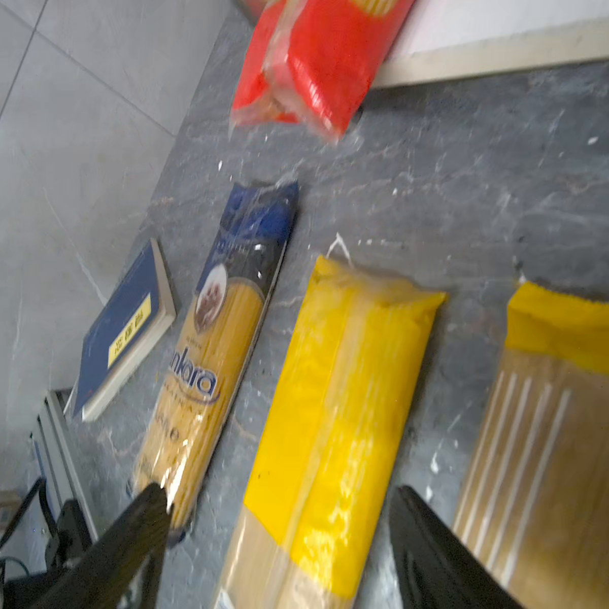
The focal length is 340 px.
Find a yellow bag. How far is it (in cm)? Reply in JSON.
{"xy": [340, 395], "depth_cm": 18.2}
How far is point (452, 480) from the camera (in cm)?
16.2
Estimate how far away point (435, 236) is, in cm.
19.8
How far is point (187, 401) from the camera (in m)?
0.26
